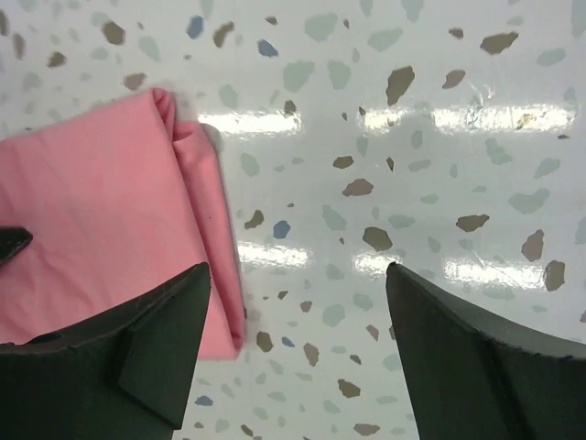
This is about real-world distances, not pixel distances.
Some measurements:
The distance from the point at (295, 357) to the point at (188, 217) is 142 millimeters.
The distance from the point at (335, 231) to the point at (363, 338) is 86 millimeters.
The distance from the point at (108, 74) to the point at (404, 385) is 334 millimeters.
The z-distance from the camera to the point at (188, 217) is 278 millimeters.
